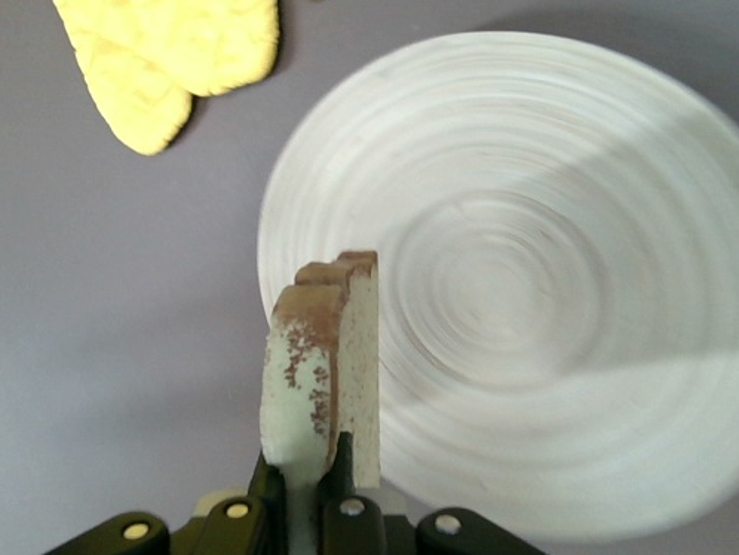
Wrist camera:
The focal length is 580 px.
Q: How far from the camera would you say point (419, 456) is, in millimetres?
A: 409 mm
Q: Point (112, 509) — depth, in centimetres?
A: 66.8 cm
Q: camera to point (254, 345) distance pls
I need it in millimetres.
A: 474 mm
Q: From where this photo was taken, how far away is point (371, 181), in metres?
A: 0.349 m
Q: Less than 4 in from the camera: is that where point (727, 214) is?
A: No
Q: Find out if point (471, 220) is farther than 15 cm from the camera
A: Yes
